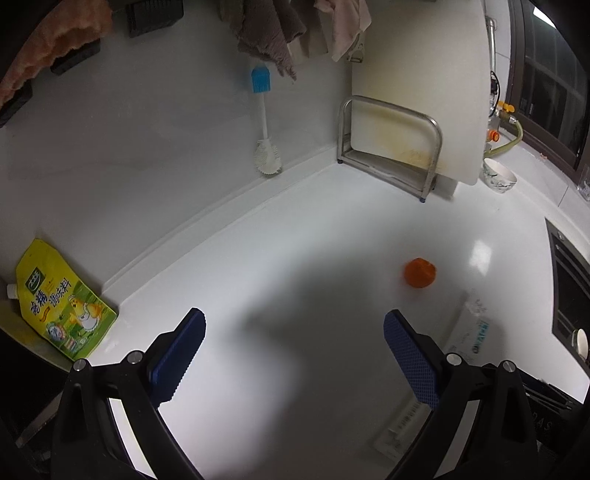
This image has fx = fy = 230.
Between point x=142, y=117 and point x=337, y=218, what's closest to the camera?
point x=142, y=117
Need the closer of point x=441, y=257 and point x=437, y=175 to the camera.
point x=441, y=257
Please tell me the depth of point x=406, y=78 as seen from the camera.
approx. 28.0 cm
